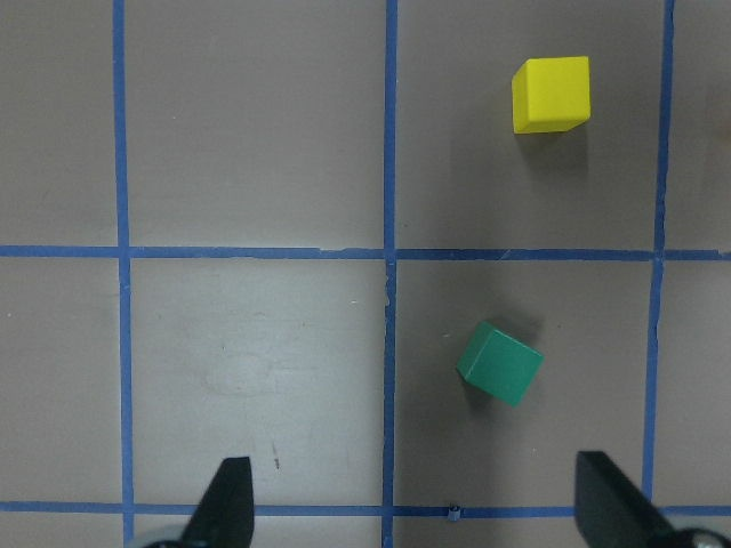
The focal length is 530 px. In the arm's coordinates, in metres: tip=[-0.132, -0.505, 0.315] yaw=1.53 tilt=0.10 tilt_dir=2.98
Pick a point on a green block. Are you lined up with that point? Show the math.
Green block: pixel (498, 364)
Going straight down, the gripper lands at: (381, 333)
Error right in the picture ~ 0.093 m
Error up in the picture ~ -0.021 m
Picture right, in the arm's axes = (cos(yaw), sin(yaw)) = (cos(1.53), sin(1.53)) = (0.041, 0.999)
Picture up, in the arm's axes = (-sin(yaw), cos(yaw)) = (-0.999, 0.041)
Move = error right * picture right + error up * picture up = 0.093 * (0.041, 0.999) + (-0.021) * (-0.999, 0.041) = (0.025, 0.092) m
New position = tip + move = (-0.132, -0.505) + (0.025, 0.092) = (-0.107, -0.413) m
Distance to move = sqrt(0.025**2 + 0.092**2) = 0.095 m
Lined up (within 0.02 m)? 0.095 >= 0.02, so no
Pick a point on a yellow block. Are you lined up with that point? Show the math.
Yellow block: pixel (552, 102)
Going straight down, the gripper lands at: (381, 333)
Error right in the picture ~ 0.137 m
Error up in the picture ~ 0.187 m
Picture right, in the arm's axes = (cos(yaw), sin(yaw)) = (cos(1.53), sin(1.53)) = (0.041, 0.999)
Picture up, in the arm's axes = (-sin(yaw), cos(yaw)) = (-0.999, 0.041)
Move = error right * picture right + error up * picture up = 0.137 * (0.041, 0.999) + 0.187 * (-0.999, 0.041) = (-0.181, 0.145) m
New position = tip + move = (-0.132, -0.505) + (-0.181, 0.145) = (-0.313, -0.360) m
Distance to move = sqrt((-0.181)**2 + 0.145**2) = 0.232 m
Lined up (within 0.02 m)? 0.232 >= 0.02, so no
